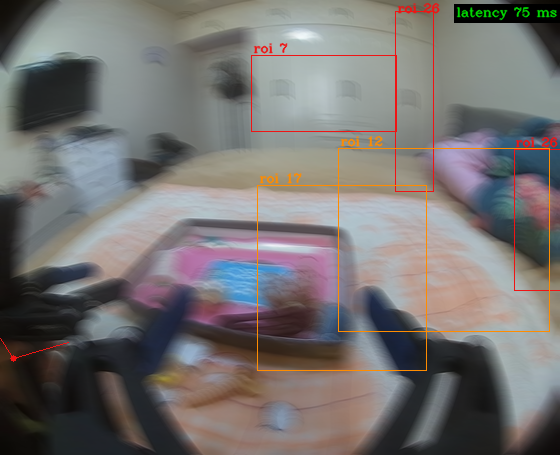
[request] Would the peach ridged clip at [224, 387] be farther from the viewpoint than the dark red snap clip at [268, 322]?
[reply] no
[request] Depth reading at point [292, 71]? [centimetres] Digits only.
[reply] 207.2
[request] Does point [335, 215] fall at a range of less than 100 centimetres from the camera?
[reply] yes
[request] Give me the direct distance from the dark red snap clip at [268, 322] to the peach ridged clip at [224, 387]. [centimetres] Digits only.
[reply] 9.2
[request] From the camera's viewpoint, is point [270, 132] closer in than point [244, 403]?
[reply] no
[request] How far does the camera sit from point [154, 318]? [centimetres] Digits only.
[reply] 7.5
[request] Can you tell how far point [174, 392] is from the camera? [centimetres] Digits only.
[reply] 14.9
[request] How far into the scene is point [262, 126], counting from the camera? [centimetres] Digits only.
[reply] 246.4
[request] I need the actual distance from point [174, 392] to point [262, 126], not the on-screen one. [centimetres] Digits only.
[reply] 273.7
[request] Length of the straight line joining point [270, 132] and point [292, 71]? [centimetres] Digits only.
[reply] 85.1
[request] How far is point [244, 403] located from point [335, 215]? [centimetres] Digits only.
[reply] 40.8
